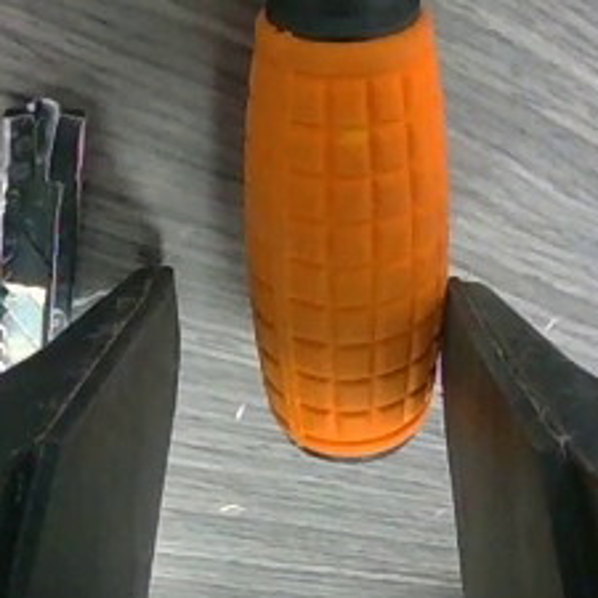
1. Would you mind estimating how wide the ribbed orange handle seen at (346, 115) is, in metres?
0.026 m or so.
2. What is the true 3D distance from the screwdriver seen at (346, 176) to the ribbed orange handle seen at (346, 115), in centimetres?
Around 0.8 cm.
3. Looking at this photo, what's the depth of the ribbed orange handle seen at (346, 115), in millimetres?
I'd say 119 mm.
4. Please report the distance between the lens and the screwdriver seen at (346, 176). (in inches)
It's roughly 4.8 in from the lens.
